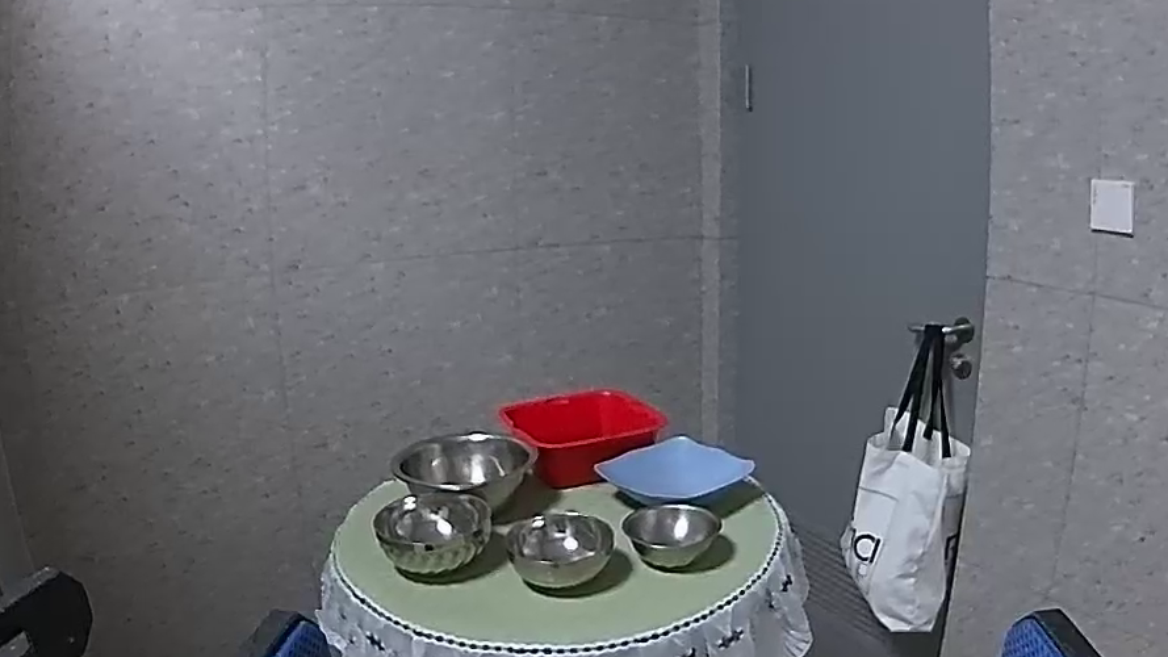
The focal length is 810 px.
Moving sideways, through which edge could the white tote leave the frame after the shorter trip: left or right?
right

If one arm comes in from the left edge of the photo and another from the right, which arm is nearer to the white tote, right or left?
right

